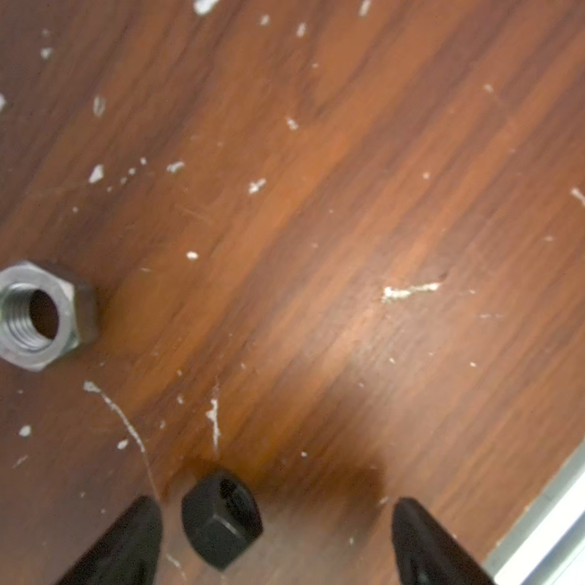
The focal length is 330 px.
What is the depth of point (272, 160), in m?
0.09
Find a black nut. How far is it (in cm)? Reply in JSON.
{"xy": [221, 516], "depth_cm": 8.3}
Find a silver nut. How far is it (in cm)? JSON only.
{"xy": [9, 327], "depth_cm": 8.3}
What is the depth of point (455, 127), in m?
0.09
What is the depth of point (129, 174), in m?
0.09
